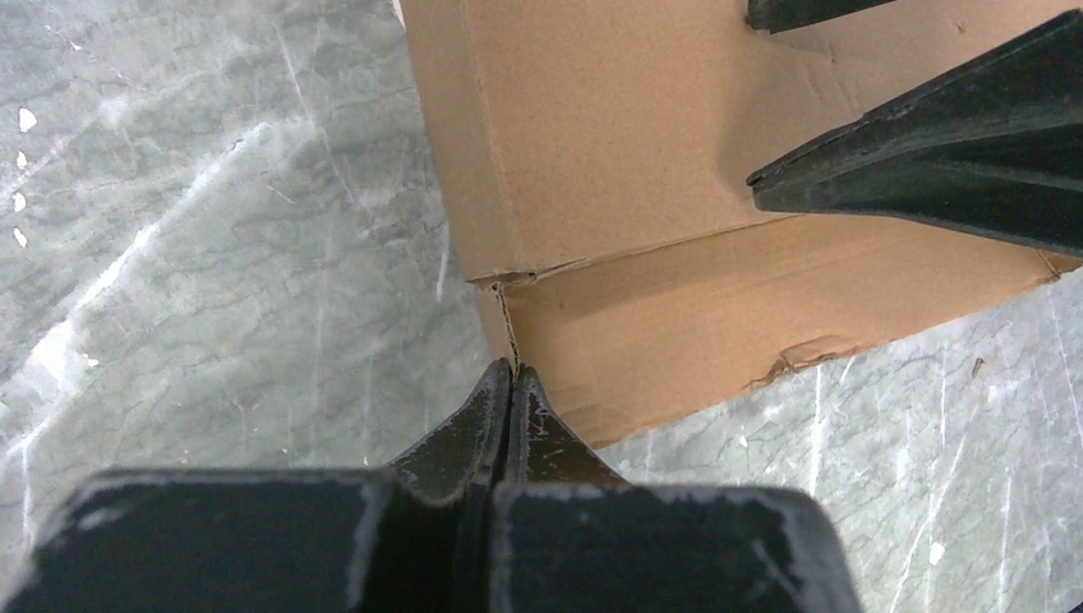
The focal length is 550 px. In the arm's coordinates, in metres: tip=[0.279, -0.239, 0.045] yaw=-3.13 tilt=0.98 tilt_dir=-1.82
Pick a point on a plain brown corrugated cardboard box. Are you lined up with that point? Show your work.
Plain brown corrugated cardboard box: pixel (611, 107)
Going straight down, the gripper lands at: (485, 367)
Error right in the picture ≈ 0.011 m
Error up in the picture ≈ 0.063 m
Picture right, in the arm's axes = (cos(yaw), sin(yaw)) = (cos(-3.13), sin(-3.13)) = (-1.000, -0.012)
Picture up, in the arm's axes = (-sin(yaw), cos(yaw)) = (0.012, -1.000)
Move = error right * picture right + error up * picture up = 0.011 * (-1.000, -0.012) + 0.063 * (0.012, -1.000) = (-0.010, -0.063) m
Target = tip + move = (0.279, -0.239) + (-0.010, -0.063) = (0.269, -0.302) m
Distance to move = sqrt((-0.010)^2 + (-0.063)^2) = 0.064 m
Lined up (within 0.02 m)? 0.064 >= 0.02, so no
